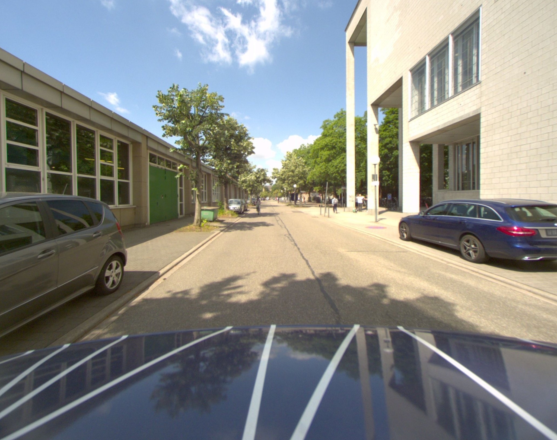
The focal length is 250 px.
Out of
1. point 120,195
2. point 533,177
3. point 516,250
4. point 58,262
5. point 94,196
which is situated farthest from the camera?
point 120,195

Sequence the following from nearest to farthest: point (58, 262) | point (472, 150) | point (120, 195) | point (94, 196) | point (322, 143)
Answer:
1. point (58, 262)
2. point (94, 196)
3. point (120, 195)
4. point (472, 150)
5. point (322, 143)

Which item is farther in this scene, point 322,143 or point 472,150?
point 322,143

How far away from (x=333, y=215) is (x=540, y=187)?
1465 cm

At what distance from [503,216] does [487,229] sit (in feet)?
1.24

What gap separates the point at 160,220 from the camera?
50.4ft

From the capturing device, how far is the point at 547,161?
7.37 m

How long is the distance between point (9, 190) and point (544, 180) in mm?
15438

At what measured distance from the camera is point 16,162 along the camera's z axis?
7630 millimetres

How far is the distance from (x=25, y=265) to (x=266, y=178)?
42049 mm

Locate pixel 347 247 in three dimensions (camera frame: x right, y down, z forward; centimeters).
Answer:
(231, 89, 844)

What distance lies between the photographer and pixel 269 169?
45790 mm

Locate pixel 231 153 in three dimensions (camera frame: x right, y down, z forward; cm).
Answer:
(-367, -512, 1861)

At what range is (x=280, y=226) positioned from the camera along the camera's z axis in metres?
14.2

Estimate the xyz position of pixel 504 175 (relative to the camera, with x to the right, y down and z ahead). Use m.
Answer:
(7.89, -1.59, 8.70)

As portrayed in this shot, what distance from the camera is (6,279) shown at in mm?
2358

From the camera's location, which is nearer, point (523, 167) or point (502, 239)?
point (502, 239)

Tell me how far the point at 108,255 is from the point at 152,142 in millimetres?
10821

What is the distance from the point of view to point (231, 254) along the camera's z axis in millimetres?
7505

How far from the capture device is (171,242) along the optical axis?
916 centimetres

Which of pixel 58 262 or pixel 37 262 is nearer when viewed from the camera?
pixel 37 262

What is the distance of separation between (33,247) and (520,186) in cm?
1206

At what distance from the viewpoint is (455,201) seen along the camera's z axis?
14501mm
